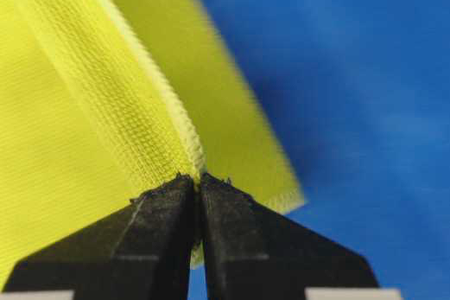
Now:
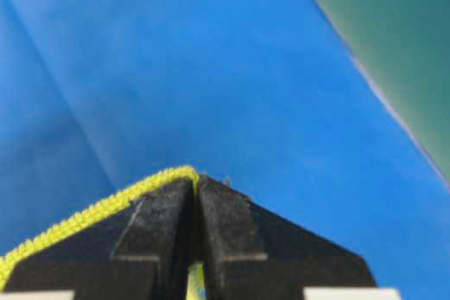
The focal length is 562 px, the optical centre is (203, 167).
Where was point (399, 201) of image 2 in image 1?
out of view
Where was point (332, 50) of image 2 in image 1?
out of view
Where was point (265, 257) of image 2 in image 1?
on the gripper
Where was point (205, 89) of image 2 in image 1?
out of view
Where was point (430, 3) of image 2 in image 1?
out of view
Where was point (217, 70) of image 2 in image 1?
out of view
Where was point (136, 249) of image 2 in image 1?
on the gripper
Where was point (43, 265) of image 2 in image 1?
on the gripper
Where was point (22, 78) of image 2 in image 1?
out of view
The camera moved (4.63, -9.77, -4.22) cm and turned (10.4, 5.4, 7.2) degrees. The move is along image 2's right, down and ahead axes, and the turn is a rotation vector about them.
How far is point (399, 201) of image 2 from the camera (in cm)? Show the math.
Match in image 1: out of view, so can't triangulate
Depth: about 32.4 cm
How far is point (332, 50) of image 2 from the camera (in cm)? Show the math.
Match in image 1: out of view, so can't triangulate
Depth: about 36.0 cm
